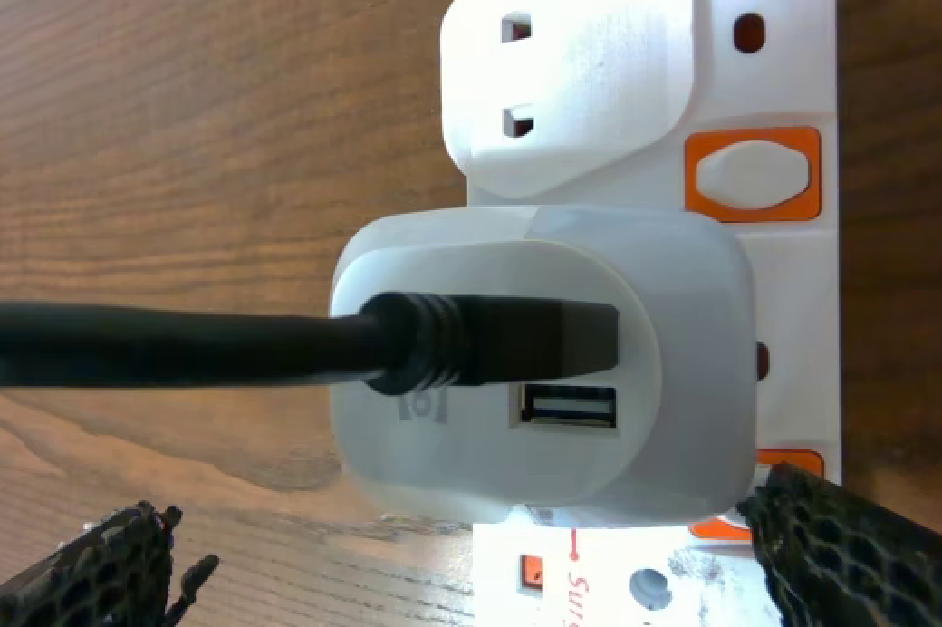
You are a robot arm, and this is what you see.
how much do we translate the arm in the plane at right angles to the fingers to target the rounded white plastic adapter at (451,461)
Answer in millimetres. Return JSON. Positive means right and down.
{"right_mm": 2, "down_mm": -16}
Tell me the distance from the camera to the rounded white plastic adapter at (451,461). Answer in millimetres. Return JSON.
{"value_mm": 87}
